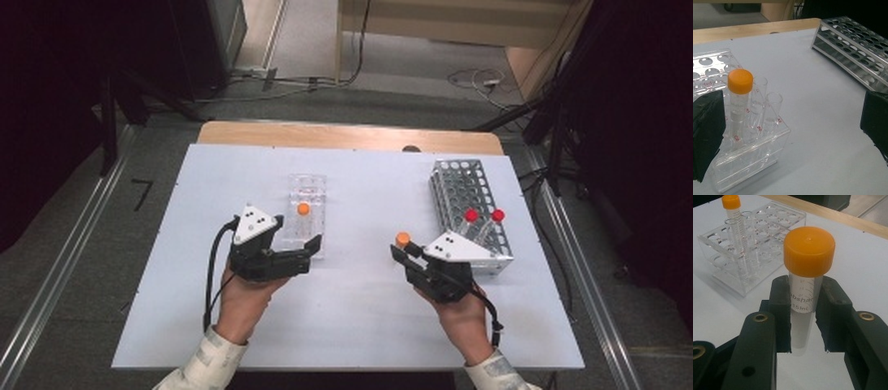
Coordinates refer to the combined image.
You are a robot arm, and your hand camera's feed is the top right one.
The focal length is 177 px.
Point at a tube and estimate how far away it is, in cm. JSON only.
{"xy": [739, 81], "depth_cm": 14.0}
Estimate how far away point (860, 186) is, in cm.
22.4
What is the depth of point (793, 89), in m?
0.330
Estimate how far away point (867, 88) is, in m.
0.375
